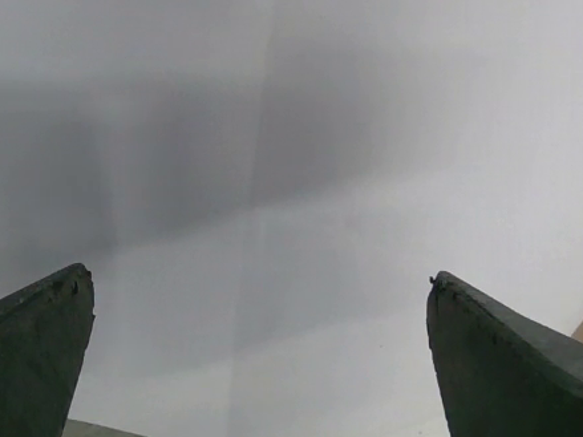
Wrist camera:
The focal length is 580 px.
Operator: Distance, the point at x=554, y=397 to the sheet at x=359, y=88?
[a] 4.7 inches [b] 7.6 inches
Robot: a
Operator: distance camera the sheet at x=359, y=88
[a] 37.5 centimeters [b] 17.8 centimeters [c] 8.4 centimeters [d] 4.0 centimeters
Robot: b
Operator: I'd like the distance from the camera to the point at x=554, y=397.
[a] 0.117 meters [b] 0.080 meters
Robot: b
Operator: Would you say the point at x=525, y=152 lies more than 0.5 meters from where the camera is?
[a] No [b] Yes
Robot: a
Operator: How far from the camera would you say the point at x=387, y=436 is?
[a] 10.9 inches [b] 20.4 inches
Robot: a
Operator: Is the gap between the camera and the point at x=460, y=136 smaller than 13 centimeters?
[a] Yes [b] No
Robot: b
